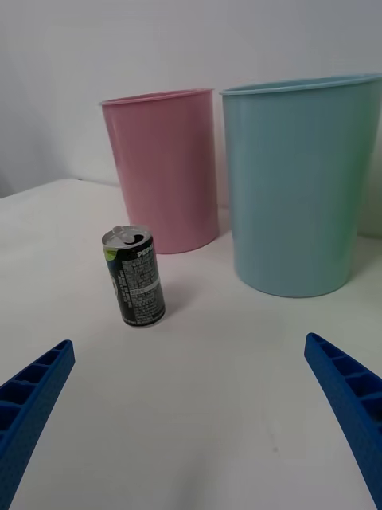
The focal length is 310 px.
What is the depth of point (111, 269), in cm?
32.1
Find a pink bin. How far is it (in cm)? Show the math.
Location: (164, 167)
Edge pixels: (118, 177), (215, 168)
Size in pixels = √((215 − 118)² + (177 − 168)²) = 97 px
Physical size ≈ 14.6 cm
Depth = focal length × physical size / size in pixels = 310 × 14.6 / 97 = 46.7 cm
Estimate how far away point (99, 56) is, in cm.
66.8
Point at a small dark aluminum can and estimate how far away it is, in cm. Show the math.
Location: (134, 275)
Edge pixels: (124, 226), (144, 326)
Size in pixels = √((144 − 124)² + (326 − 226)²) = 102 px
Physical size ≈ 11.3 cm
Depth = focal length × physical size / size in pixels = 310 × 11.3 / 102 = 34.3 cm
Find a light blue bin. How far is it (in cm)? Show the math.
Location: (302, 183)
Edge pixels: (229, 193), (365, 184)
Size in pixels = √((365 − 229)² + (193 − 184)²) = 136 px
Physical size ≈ 14.1 cm
Depth = focal length × physical size / size in pixels = 310 × 14.1 / 136 = 32.1 cm
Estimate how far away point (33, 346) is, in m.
0.344
